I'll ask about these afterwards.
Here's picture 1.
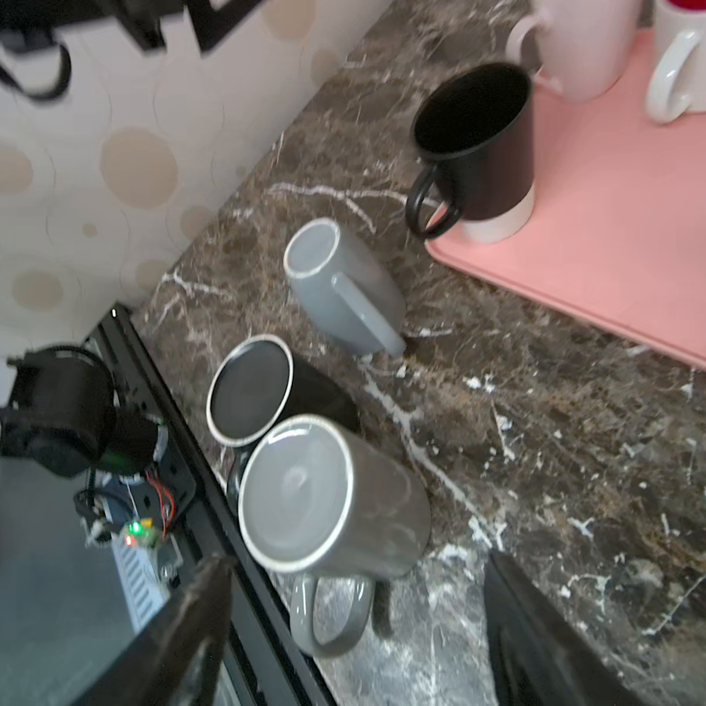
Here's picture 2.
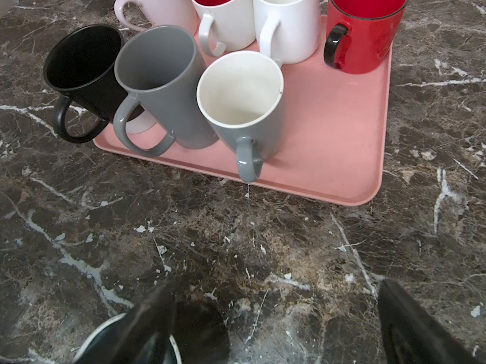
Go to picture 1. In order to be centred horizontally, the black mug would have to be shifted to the left.
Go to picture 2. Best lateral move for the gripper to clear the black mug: right.
